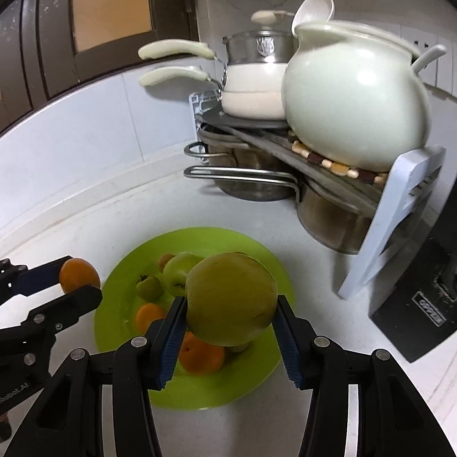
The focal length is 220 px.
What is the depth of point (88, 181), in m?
0.378
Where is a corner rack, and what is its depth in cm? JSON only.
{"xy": [399, 211], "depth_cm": 12.0}
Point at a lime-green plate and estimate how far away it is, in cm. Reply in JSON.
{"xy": [255, 366], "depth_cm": 16.6}
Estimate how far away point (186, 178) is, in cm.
43.5
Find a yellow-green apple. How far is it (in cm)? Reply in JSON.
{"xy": [232, 299], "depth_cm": 9.5}
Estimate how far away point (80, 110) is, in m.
0.283
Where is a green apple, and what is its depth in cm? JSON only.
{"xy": [178, 272], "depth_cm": 20.6}
